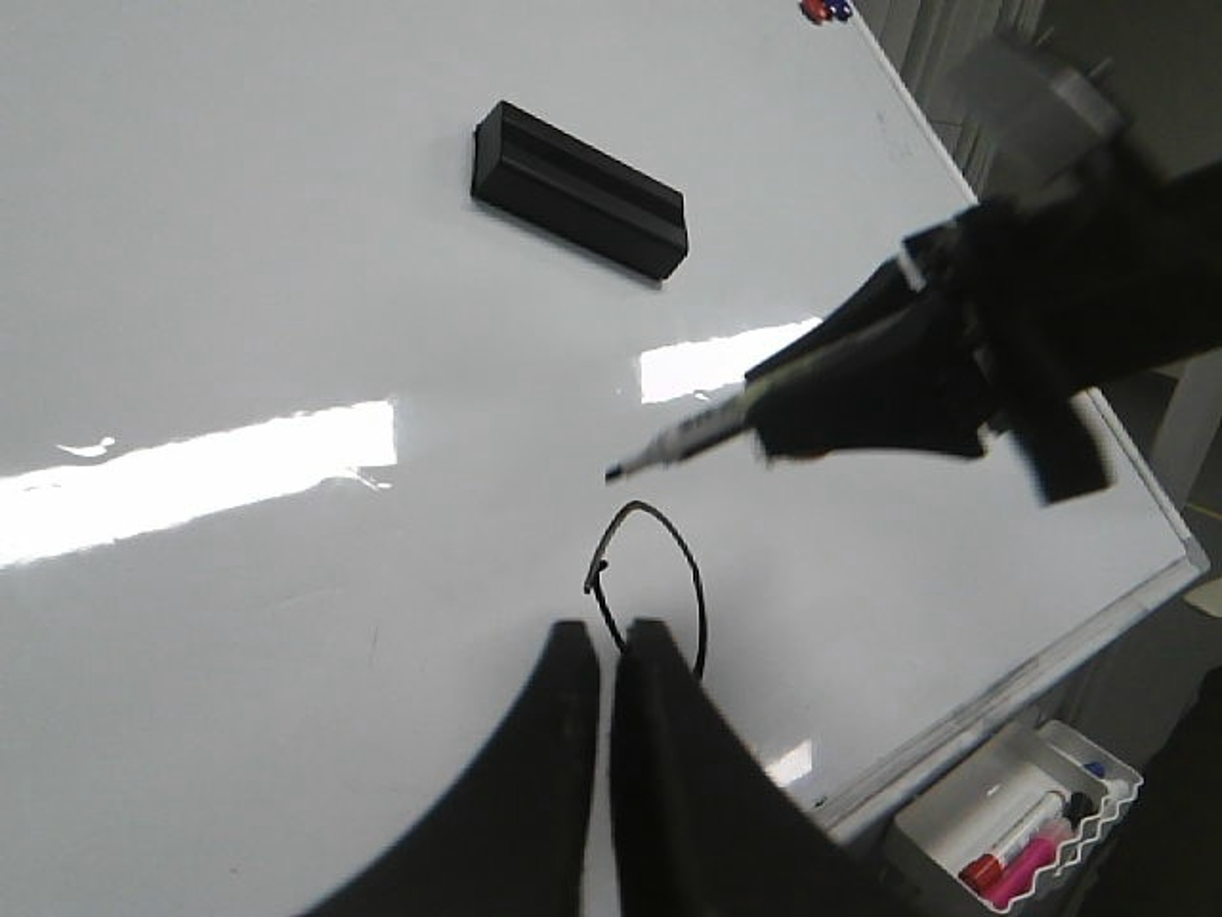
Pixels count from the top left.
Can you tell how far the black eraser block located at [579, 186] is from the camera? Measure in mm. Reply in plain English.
The z-distance from the camera to the black eraser block located at [579, 186] is 482 millimeters.
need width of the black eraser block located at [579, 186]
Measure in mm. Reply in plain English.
The real width of the black eraser block located at [579, 186] is roughly 53 millimeters.
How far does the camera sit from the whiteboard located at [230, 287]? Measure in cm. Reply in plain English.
Along the camera's viewing axis, the whiteboard located at [230, 287] is 36.1 centimeters out.
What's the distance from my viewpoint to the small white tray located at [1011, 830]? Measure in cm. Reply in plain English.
The range from the camera to the small white tray located at [1011, 830] is 65.8 centimeters.
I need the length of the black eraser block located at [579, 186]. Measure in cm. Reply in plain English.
Measured along its longest side, the black eraser block located at [579, 186] is about 12.6 centimeters.
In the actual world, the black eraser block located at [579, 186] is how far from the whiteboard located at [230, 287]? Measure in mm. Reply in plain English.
The 3D distance between the black eraser block located at [579, 186] and the whiteboard located at [230, 287] comes to 190 millimeters.
